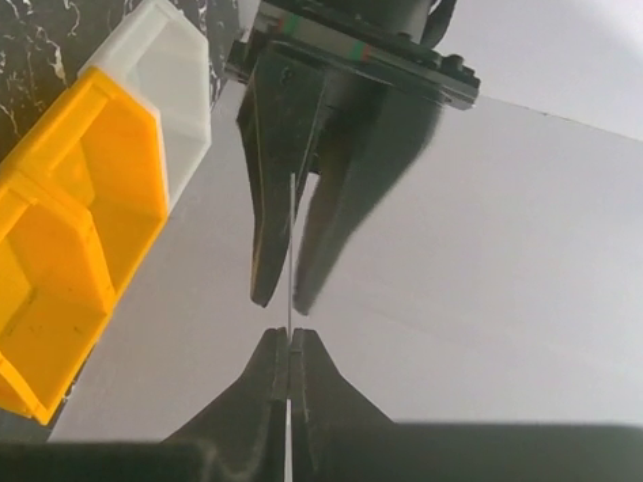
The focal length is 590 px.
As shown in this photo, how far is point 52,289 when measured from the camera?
0.53 m

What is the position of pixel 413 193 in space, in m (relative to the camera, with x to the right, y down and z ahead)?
(0.136, -0.070, 0.883)

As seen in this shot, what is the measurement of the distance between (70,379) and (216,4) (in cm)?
53.7

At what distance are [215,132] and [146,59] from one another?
0.30m

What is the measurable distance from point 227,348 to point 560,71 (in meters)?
0.62

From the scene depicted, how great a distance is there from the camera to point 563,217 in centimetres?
88.1

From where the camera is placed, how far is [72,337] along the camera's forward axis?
0.51m

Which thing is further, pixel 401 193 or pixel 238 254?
pixel 401 193

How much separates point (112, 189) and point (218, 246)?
24.8 centimetres

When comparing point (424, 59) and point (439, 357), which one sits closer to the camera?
point (424, 59)

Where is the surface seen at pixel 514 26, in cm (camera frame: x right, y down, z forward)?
(26.8, -29.9, 84.1)

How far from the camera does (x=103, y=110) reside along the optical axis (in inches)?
19.92

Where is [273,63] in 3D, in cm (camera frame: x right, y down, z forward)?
(-1.5, -5.6, 18.8)

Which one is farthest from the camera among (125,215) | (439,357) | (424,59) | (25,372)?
(439,357)

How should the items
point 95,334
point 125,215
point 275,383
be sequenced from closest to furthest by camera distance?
point 275,383
point 95,334
point 125,215

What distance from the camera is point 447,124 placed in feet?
3.10

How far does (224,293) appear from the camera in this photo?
2.595 feet

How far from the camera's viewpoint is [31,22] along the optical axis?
0.43 metres

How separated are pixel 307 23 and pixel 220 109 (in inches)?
30.06

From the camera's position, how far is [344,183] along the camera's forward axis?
0.626 feet

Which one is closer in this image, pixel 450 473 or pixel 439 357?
pixel 450 473

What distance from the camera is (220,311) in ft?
2.56

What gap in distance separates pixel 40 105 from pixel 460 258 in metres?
0.58
